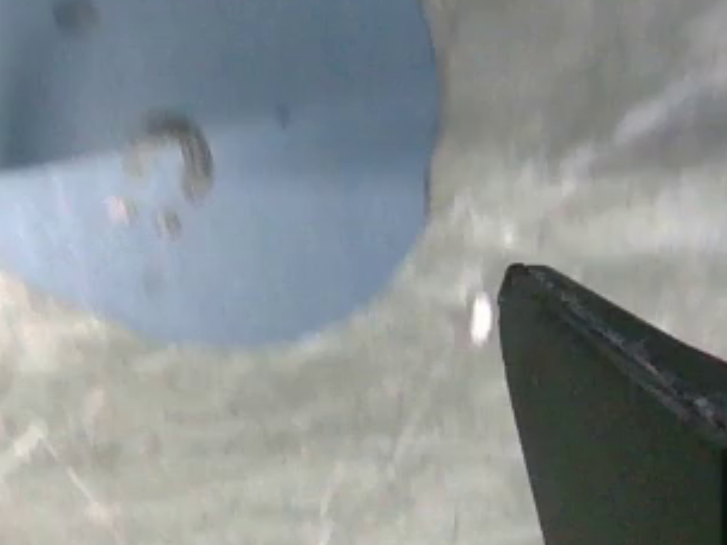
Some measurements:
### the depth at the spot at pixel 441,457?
Looks like 20.1 centimetres.

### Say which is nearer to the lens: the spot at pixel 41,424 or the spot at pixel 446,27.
I'd say the spot at pixel 446,27.

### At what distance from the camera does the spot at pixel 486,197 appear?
Around 17.4 centimetres.

